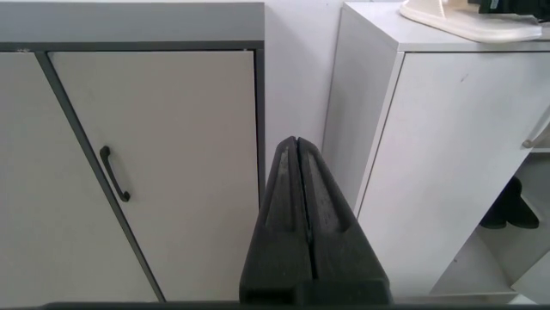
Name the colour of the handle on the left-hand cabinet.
The handle is black.
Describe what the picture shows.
A dark two-fingered gripper points toward a pale wall between two light-coloured cabinets, with dark items on a shelf at the right and a cream-coloured object on top of the right-hand cabinet.
How far away does the point at pixel (172, 172) sit from the point where this was shot?
40.8 cm
how about the point at (136, 96), is it farther than 22 cm from the camera
True or false?
true
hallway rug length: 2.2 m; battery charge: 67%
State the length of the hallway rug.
The hallway rug is 2.2 m long.
Quick sanity check: the point at (540, 58) more than 20 cm out from the camera? True or false?
true
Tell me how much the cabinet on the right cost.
Can't tell from the photo.
Give me the direct distance from the point at pixel (172, 172) to the point at (198, 206).
7.6 cm
